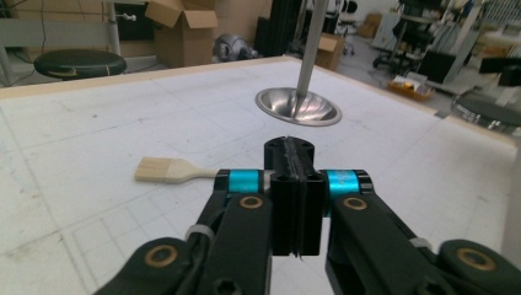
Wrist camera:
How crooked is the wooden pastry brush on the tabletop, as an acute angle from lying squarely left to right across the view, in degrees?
5

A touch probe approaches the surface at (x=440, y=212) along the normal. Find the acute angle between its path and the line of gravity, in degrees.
0

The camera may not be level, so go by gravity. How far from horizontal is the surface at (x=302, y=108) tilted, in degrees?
8

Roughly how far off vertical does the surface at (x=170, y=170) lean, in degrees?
88

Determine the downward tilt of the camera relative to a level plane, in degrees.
32

